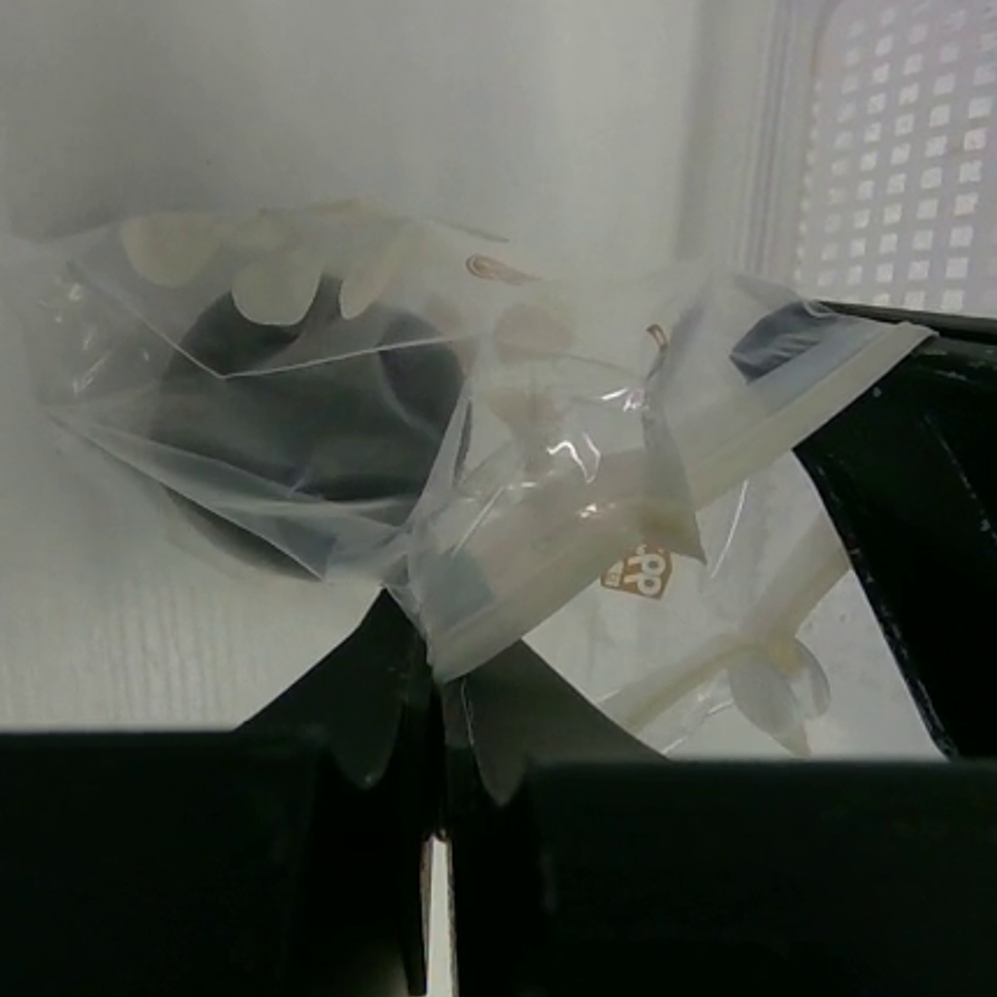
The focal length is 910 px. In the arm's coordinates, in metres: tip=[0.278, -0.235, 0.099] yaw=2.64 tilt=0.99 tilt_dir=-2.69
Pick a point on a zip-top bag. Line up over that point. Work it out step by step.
Zip-top bag: pixel (258, 404)
Where the gripper would land: (203, 513)
Gap right in the image ≈ 0.014 m
Gap up in the image ≈ 0.025 m
Image right, in the arm's axes = (cos(yaw), sin(yaw)) = (cos(2.64), sin(2.64)) = (-0.877, 0.481)
Image up, in the arm's axes = (-sin(yaw), cos(yaw)) = (-0.481, -0.877)
Move = gap right * image right + gap up * image up = 0.014 * (-0.877, 0.481) + 0.025 * (-0.481, -0.877) = (-0.024, -0.015) m
New position = tip + move = (0.278, -0.235) + (-0.024, -0.015) = (0.254, -0.250) m
Length of the move = sqrt((-0.024)^2 + (-0.015)^2) = 0.028 m
Lined up already (within 0.02 m)? 0.028 >= 0.02, so no
